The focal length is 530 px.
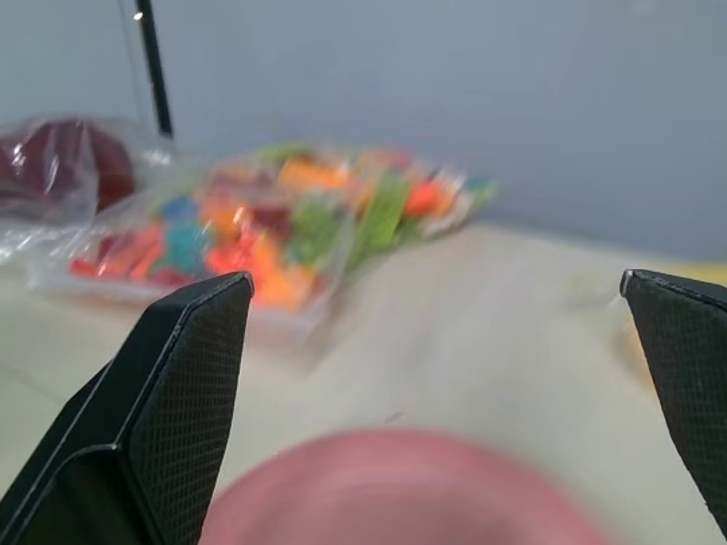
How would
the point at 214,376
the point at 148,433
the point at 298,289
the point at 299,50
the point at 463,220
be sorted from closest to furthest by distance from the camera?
the point at 148,433
the point at 214,376
the point at 298,289
the point at 463,220
the point at 299,50

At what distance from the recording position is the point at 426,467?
0.913 ft

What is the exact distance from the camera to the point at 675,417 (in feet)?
0.283

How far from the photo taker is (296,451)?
276 millimetres

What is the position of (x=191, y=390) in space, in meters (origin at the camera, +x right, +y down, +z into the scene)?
(-0.023, 0.016, 0.072)

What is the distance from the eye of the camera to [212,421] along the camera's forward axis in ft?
0.260

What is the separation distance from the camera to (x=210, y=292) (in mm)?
82

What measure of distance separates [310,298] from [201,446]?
321 mm

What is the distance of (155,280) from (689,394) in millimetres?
381

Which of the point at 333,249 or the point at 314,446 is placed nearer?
the point at 314,446

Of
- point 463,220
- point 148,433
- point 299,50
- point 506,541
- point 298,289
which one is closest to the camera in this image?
point 148,433

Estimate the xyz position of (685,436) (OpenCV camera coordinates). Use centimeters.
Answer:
(5.0, 2.6, 8.3)

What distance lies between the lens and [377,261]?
493mm

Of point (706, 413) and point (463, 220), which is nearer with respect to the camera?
point (706, 413)

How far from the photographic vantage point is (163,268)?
1.338ft

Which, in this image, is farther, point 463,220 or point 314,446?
point 463,220

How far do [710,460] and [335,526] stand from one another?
0.209 m

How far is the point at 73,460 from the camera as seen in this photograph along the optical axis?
0.055 m

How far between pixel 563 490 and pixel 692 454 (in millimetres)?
213

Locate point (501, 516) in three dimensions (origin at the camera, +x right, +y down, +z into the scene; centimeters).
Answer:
(6.6, 11.6, 25.5)

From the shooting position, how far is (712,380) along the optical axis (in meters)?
0.076

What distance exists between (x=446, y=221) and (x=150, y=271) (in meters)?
0.288
